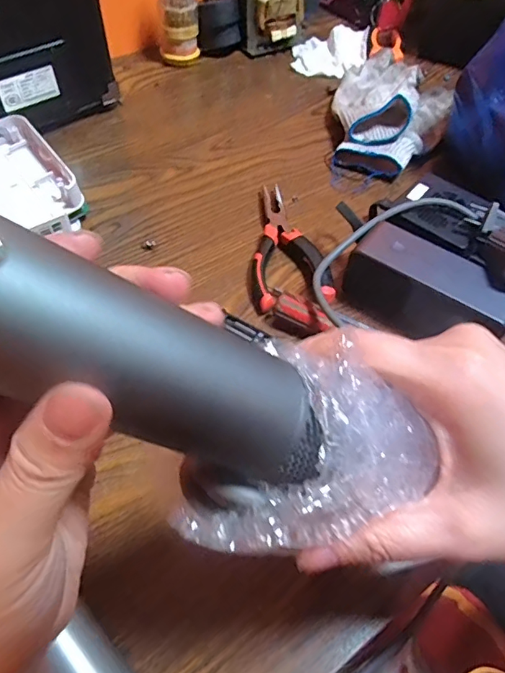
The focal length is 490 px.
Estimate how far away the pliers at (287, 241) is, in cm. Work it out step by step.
Opposite edges: (265, 186), (265, 314)
Actual size across the view ~ 11.9 cm
Size in the image = 314 - 186 = 128 px
Distance = focal length * actual size / size in the image = 490 * 11.9 / 128 = 45.6 cm
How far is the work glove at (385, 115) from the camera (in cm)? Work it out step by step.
Opposite edges: (388, 48), (388, 181)
Actual size across the view ~ 15.8 cm
Size in the image = 181 - 48 = 133 px
Distance = focal length * actual size / size in the image = 490 * 15.8 / 133 = 58.2 cm
